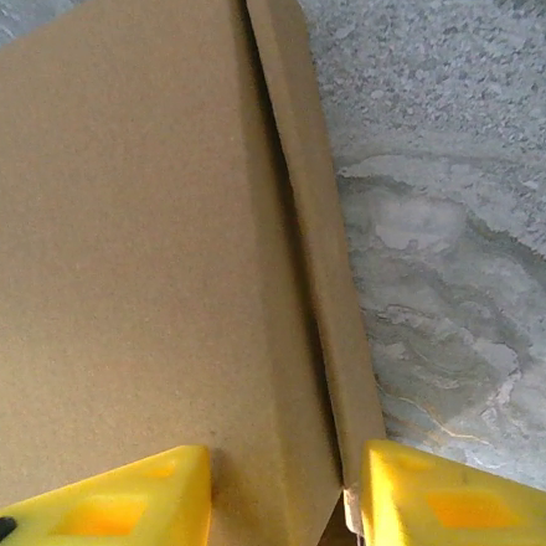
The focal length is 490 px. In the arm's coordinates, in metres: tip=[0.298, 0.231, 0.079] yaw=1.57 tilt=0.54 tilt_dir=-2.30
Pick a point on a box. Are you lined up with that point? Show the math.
Box: at (118, 287)
Going straight down, the gripper lands at: (286, 465)
Gap right in the picture ≈ -0.040 m
Gap up in the picture ≈ 0.033 m
Picture right, in the arm's axes = (cos(yaw), sin(yaw)) = (cos(1.57), sin(1.57)) = (0.001, 1.000)
Picture up, in the arm's axes = (-sin(yaw), cos(yaw)) = (-1.000, 0.001)
Move = gap right · picture right + gap up · picture up = -0.040 · (0.001, 1.000) + 0.033 · (-1.000, 0.001) = (-0.033, -0.040) m
Goal = tip + move = (0.298, 0.231) + (-0.033, -0.040) = (0.265, 0.191) m
Length of the move = √((-0.033)² + (-0.040)²) = 0.052 m
Lined up (within 0.02 m)? 0.052 ≥ 0.02, so no
